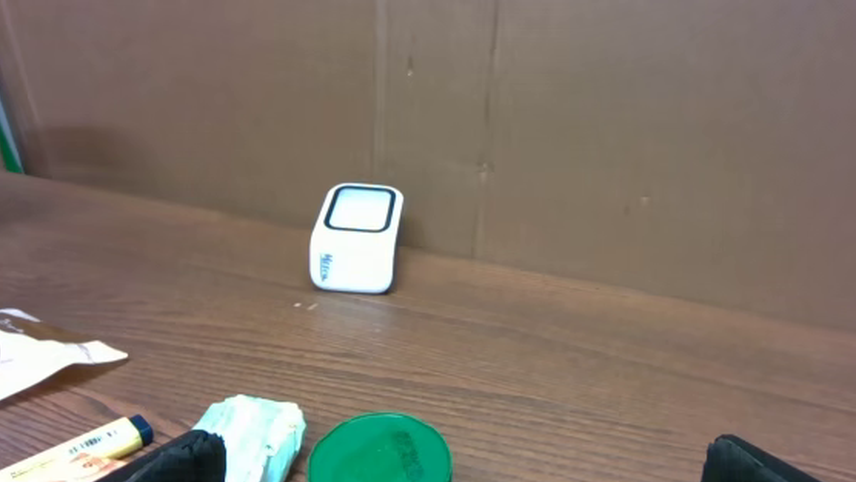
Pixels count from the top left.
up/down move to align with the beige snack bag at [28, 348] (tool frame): Down by 12.7 centimetres.
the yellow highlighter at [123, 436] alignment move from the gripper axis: Left by 22.0 centimetres, then down by 15.4 centimetres.
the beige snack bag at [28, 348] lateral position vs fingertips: Left by 32.1 centimetres.
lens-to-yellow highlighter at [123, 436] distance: 31.6 centimetres.
